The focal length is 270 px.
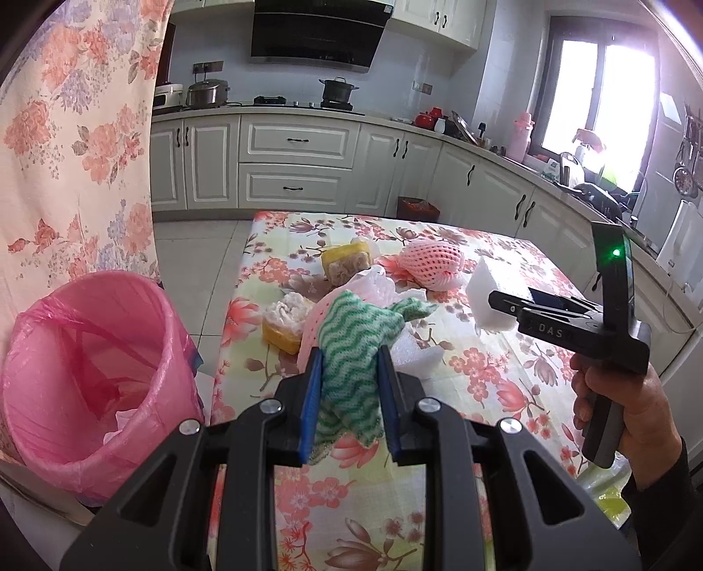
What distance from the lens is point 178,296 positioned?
1109mm

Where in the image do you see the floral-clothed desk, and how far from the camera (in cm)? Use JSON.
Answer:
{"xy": [475, 395], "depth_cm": 27.3}

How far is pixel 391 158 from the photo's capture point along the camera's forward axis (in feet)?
5.33

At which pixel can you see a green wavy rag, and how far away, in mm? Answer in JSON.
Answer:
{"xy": [356, 334], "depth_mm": 116}

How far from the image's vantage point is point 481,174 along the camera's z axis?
125.1 centimetres

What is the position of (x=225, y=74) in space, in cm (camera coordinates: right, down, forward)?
(-94.4, -162.5, 140.6)

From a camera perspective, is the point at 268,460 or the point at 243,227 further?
the point at 243,227

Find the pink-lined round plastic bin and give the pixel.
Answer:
[88,378]

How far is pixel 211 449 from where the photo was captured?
6.4 cm

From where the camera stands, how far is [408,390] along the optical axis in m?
0.09

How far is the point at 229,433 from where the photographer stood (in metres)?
0.07

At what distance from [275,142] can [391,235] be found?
1.30m

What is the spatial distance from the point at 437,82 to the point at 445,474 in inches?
100.46

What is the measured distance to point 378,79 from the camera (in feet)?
5.44

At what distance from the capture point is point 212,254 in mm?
1398

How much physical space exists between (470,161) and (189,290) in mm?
1668

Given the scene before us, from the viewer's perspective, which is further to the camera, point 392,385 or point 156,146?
point 156,146

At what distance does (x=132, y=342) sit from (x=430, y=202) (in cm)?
190.1

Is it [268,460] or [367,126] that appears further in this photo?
[367,126]

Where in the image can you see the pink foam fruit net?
[435,262]

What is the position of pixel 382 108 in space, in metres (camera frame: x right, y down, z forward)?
(0.265, -1.447, 1.815)
